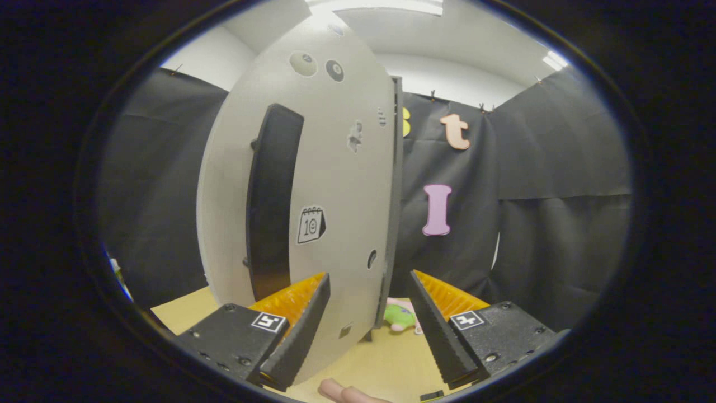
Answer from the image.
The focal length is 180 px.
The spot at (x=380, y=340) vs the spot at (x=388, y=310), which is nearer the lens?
the spot at (x=380, y=340)
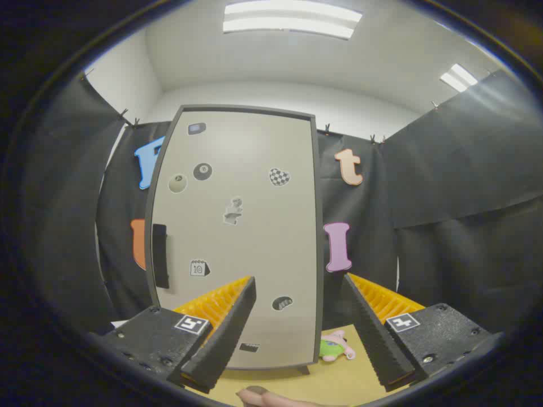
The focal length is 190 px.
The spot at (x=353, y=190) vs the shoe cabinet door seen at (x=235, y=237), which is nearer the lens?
the shoe cabinet door seen at (x=235, y=237)
